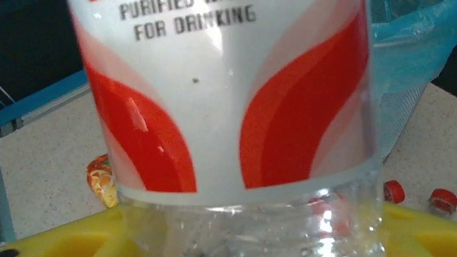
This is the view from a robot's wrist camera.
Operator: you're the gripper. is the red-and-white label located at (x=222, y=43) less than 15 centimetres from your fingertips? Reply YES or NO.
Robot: YES.
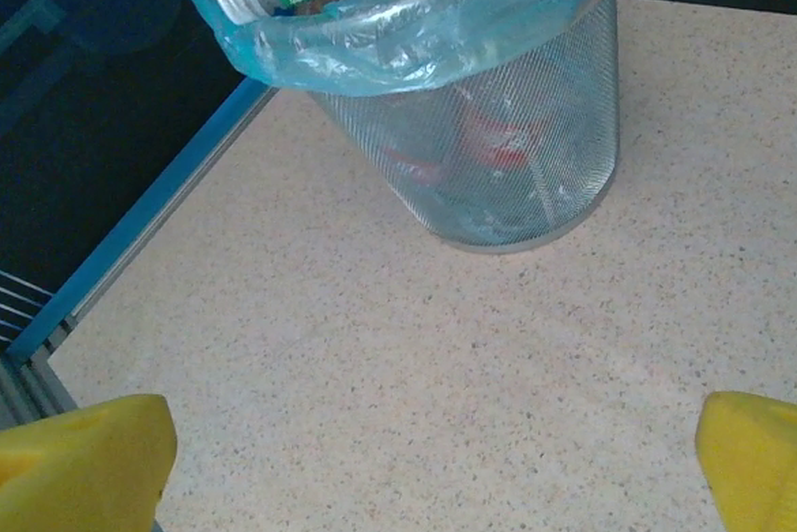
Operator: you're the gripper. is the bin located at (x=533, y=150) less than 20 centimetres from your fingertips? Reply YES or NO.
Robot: NO.
